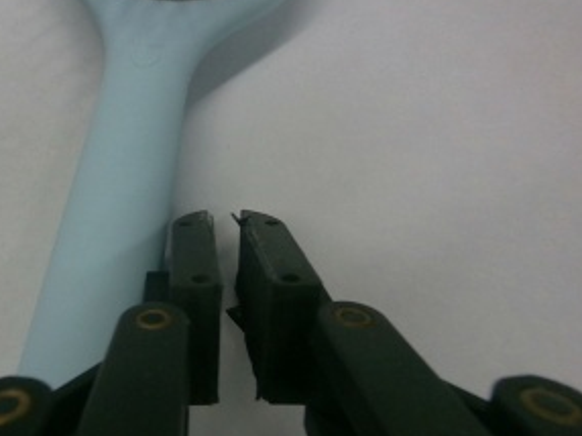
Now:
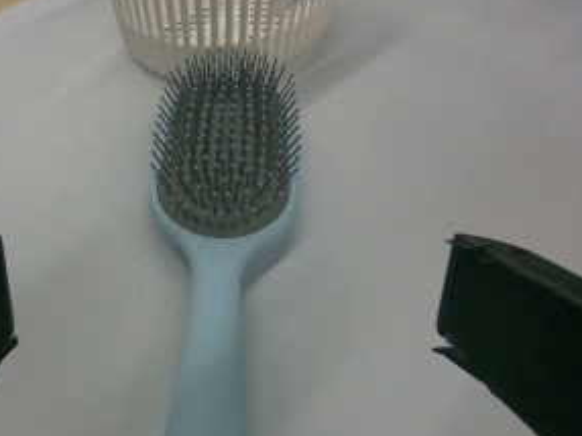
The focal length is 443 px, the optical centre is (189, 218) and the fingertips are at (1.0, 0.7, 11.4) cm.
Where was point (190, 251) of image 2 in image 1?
[104, 13]
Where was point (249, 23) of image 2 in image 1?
out of view
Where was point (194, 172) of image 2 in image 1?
out of view
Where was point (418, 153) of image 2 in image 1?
out of view
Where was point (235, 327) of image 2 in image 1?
[168, 141]
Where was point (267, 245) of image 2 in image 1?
[245, 19]
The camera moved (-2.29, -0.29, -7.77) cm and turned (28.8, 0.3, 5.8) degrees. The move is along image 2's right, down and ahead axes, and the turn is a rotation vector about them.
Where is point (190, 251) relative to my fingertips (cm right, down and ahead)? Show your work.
Match in image 1: (104, 13)
Lens distortion: small
Corrected for the turn = (104, 13) rotated by (-28.8, -0.3, -5.8) degrees = (101, 257)
Disparity in x = 101 − 190 = -89 px
Pixels from centre = 101 − 189 = -88 px
Depth = (focal length × move right − pixels from centre × move ahead) ÷ disparity = (443 × (-2.29) − (-88) × (-7.77)) ÷ (-89) = (-1014.47 − 683.76) ÷ (-89) = -1698.23 ÷ (-89) = 19.1 cm
Right of the camera = (x − centre x) × depth ÷ focal length = (190 − 189) × 19.1 ÷ 443 = 0.0 cm
Down from the camera = (y − centre y) × depth ÷ focal length = (251 − 218) × 19.1 ÷ 443 = 1.4 cm
Offset = (right, down, depth) − fingertips = (0.0, 1.4, 19.1) − (1.0, 0.7, 11.4) = (-1.0, 0.7, 7.7) cm
Between the fingers? no
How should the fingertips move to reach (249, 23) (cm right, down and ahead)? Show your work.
Match in image 1: out of view, so can't triangulate
Depth by eye ≈ 23.3 cm
Right of the camera = (x − centre x) × depth ÷ focal length = (249 − 189) × 23.3 ÷ 443 = 3.2 cm
Down from the camera = (y − centre y) × depth ÷ focal length = (23 − 218) × 23.3 ÷ 443 = -10.3 cm
Offset = (right, down, depth) − fingertips = (3.2, -10.3, 23.3) − (1.0, 0.7, 11.4) = (2.2, -11.0, 11.9) cm
Between the fingers? no
